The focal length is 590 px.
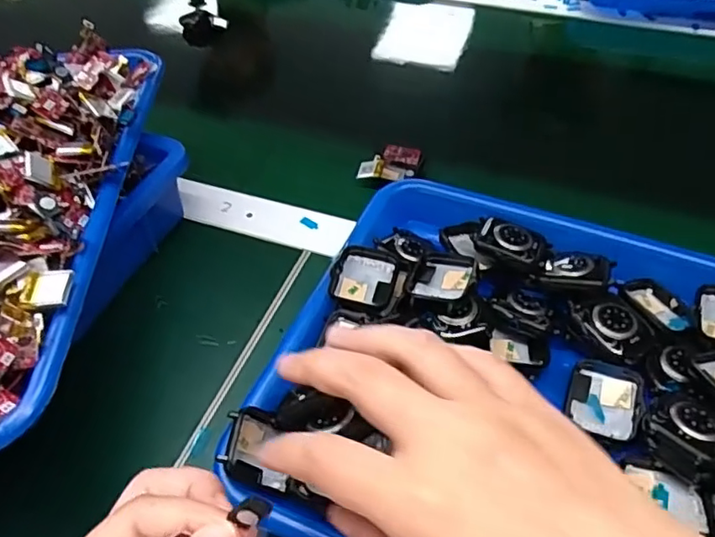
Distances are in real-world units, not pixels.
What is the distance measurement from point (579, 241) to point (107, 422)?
334 millimetres

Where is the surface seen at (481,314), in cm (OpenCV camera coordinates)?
(7.2, 2.7, 33.8)

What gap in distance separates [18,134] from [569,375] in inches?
13.47

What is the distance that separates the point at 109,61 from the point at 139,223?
125 millimetres

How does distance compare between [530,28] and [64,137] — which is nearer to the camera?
[64,137]

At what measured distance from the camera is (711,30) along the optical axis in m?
0.627

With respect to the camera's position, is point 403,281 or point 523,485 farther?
point 403,281

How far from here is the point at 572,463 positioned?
18.2 cm

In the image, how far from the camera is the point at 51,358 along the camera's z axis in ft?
0.840

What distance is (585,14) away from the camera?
0.667 metres

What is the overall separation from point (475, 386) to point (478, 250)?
0.178 m

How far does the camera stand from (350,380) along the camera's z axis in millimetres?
206

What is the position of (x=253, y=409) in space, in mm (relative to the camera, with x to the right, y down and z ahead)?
(-51, 69, 289)

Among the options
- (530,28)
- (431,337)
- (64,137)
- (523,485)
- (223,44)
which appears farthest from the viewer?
(223,44)

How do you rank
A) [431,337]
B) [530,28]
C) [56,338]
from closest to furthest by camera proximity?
[431,337], [56,338], [530,28]

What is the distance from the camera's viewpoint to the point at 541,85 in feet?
3.614

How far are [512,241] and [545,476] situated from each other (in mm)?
212

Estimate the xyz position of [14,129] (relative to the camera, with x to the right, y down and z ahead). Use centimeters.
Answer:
(-19.9, -8.0, 33.9)

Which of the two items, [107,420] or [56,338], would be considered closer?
[56,338]

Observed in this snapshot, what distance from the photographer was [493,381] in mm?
211

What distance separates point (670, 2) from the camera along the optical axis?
0.642 metres

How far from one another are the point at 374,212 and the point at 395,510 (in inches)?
9.54

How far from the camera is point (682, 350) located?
1.080 ft
